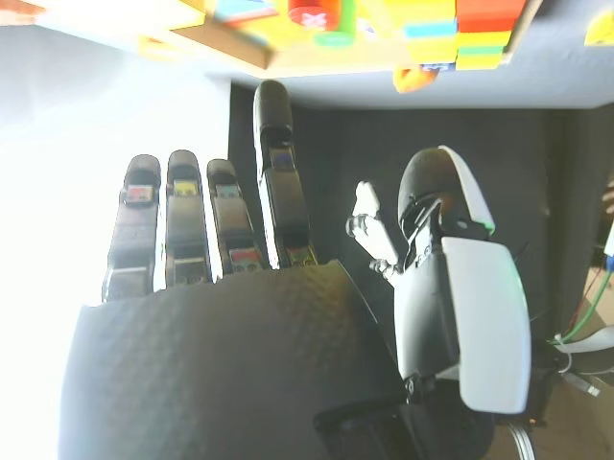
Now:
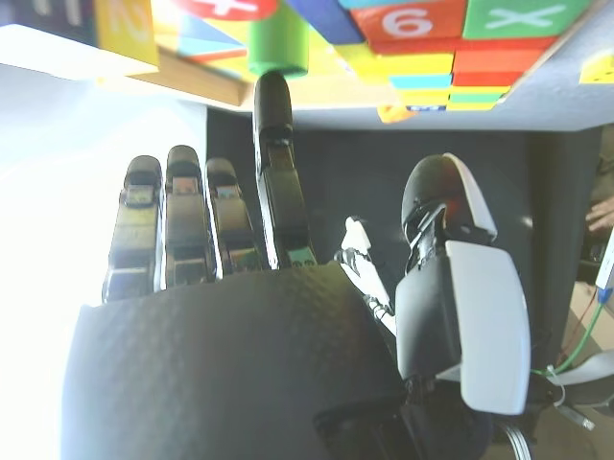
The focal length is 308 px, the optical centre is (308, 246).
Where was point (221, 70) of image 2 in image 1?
[250, 36]
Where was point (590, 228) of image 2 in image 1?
[607, 211]
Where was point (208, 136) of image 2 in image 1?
[231, 113]
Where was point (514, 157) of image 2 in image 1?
[531, 138]
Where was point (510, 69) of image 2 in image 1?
[505, 11]
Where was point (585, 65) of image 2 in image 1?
[591, 24]
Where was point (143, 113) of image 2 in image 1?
[173, 84]
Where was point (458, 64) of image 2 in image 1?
[461, 8]
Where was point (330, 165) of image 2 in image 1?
[347, 143]
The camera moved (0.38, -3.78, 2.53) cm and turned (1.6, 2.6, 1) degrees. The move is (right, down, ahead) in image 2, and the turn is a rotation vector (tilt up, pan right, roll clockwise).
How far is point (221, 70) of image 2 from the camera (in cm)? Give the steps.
Match in image 1: (250, 36)
Lens distortion: too large to triangulate
Estimated depth ≈ 24.2 cm
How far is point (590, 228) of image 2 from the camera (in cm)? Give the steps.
Match in image 1: (607, 211)
Lens distortion: too large to triangulate
Estimated depth ≈ 79.6 cm
